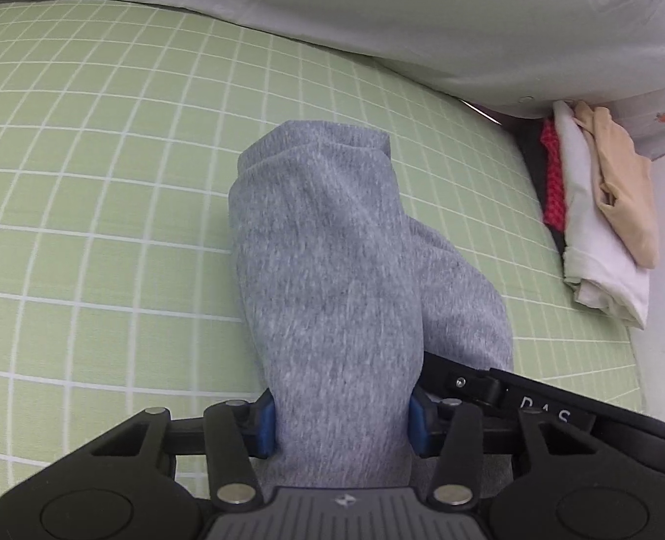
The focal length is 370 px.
Depth estimate for the grey garment located at (x=330, y=257), please. Measure in mm.
approximately 132mm
Check whether the distance from the camera to the spot at (x=109, y=399) is below 290mm.
yes
Could you estimate how far the spot at (x=645, y=363) is from the camera? Measure in mm.
approximately 496mm
Looking at this photo, what's the depth of the spot at (x=541, y=103)? Measure in mm.
approximately 490mm
The spot at (x=110, y=288) is how far from the camera? Measure in mm.
approximately 185mm
What's the z-distance of the spot at (x=449, y=46) from the camera? Measure in mm.
approximately 405mm
In terms of distance to the camera, which is greater: the spot at (x=490, y=265) or the spot at (x=120, y=440)?
the spot at (x=490, y=265)
